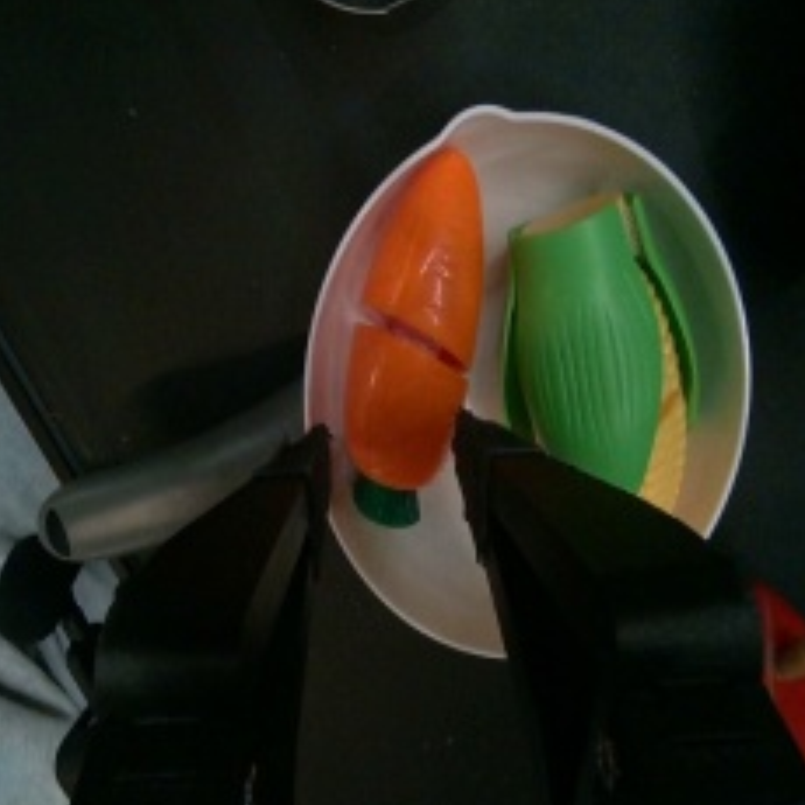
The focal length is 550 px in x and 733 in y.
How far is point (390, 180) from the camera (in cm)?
14.8
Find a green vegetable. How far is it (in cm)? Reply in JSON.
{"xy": [589, 351], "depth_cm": 13.5}
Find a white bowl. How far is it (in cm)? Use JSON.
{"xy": [719, 302], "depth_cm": 13.6}
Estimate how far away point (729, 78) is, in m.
0.15
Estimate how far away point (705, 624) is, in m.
0.07
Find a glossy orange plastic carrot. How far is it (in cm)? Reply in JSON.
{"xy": [414, 313], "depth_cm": 15.2}
